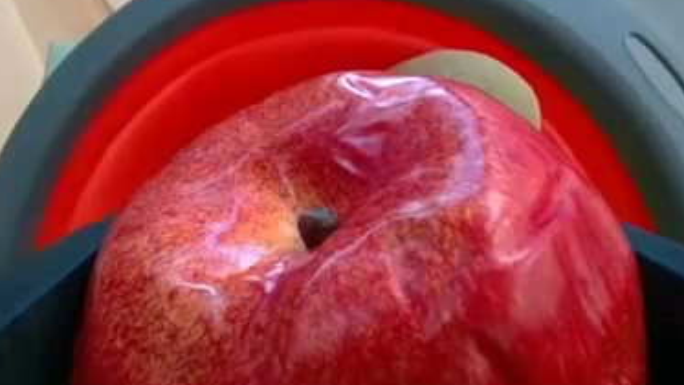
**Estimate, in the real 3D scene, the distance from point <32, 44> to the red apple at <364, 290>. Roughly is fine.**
Estimated: 0.34 meters.

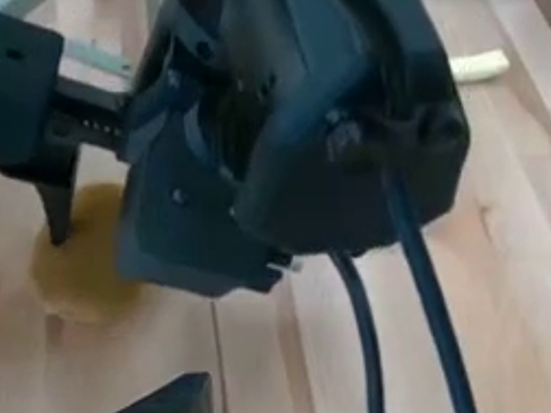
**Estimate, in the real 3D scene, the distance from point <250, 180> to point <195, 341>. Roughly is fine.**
Estimated: 0.20 meters.

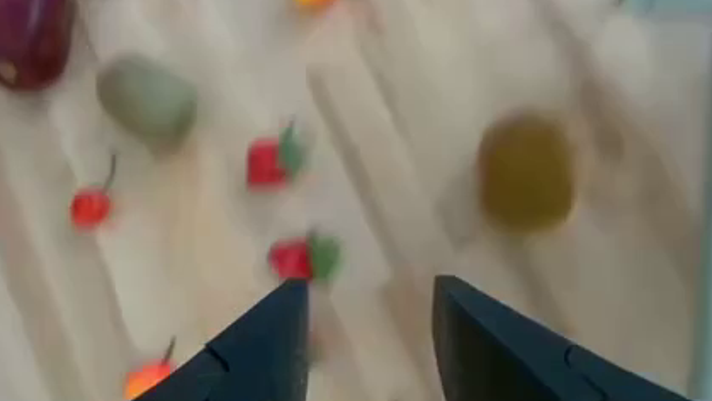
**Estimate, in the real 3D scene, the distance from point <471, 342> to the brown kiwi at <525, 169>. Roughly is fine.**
Estimated: 0.25 meters.

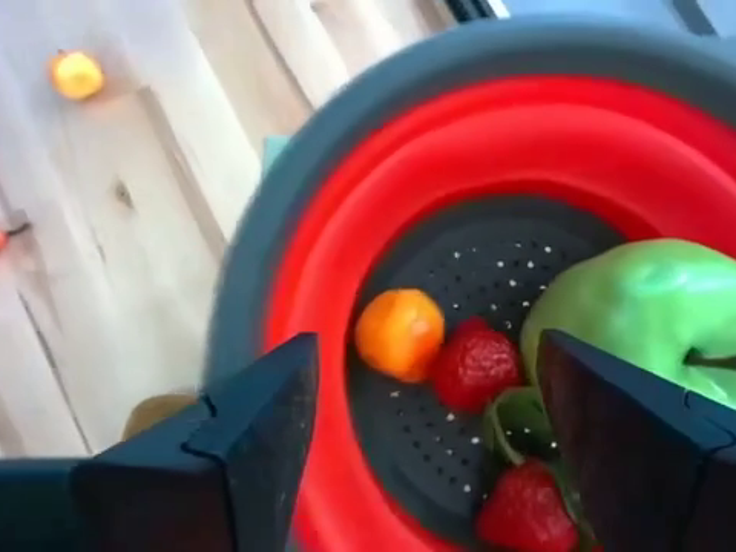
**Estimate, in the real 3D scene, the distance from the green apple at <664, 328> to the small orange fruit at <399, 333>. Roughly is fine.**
Estimated: 0.08 meters.

